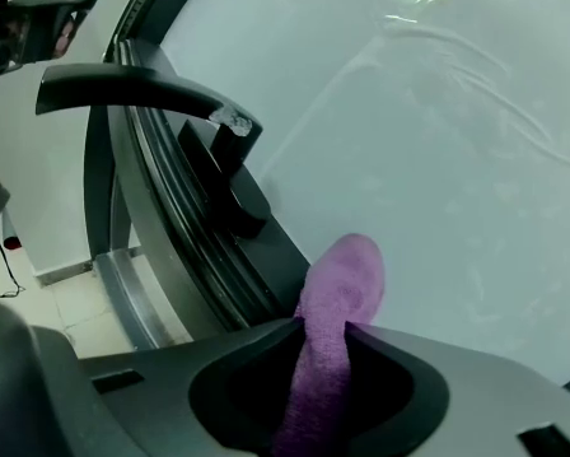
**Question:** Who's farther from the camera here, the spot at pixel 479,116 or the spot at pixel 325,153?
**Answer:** The spot at pixel 325,153.

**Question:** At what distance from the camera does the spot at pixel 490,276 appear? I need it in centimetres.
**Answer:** 8.3 centimetres.

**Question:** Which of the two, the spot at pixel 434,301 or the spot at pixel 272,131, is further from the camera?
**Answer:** The spot at pixel 272,131.

